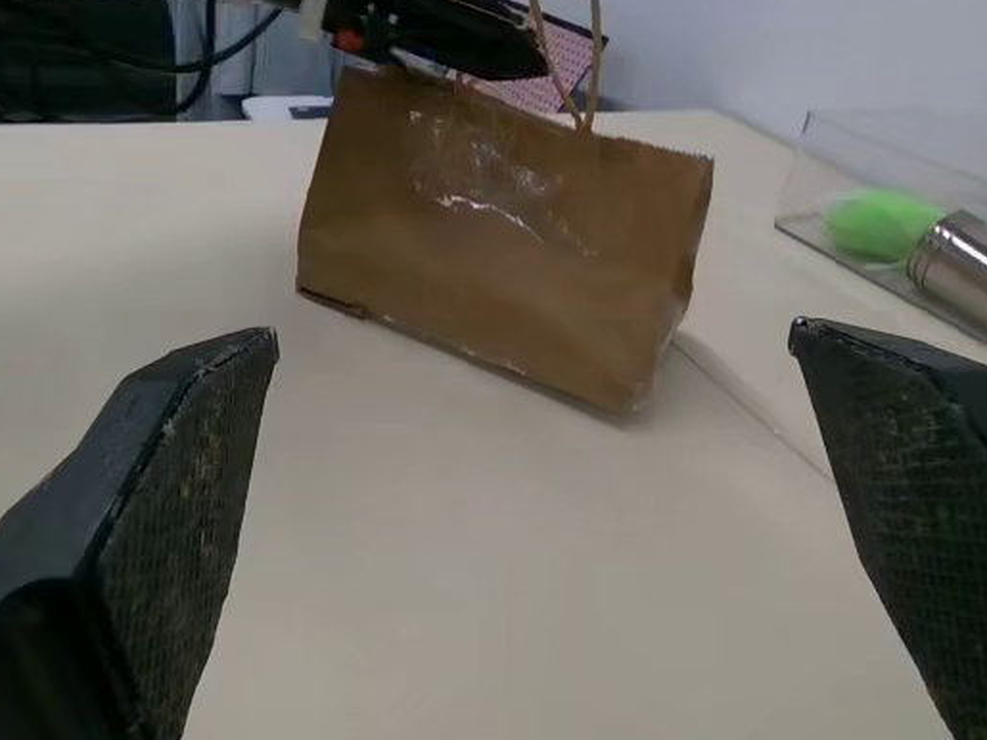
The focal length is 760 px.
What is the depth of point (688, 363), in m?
0.405
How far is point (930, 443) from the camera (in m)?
0.073
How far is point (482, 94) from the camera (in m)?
0.365
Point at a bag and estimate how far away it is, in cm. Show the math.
Pixel: (520, 240)
Opposite edges: (345, 72), (705, 210)
Size in pixels = √((705 − 345)² + (210 − 72)²) = 386 px
True size ≈ 18.7 cm
Depth = focal length × true size / size in pixels = 760 × 18.7 / 386 = 36.8 cm
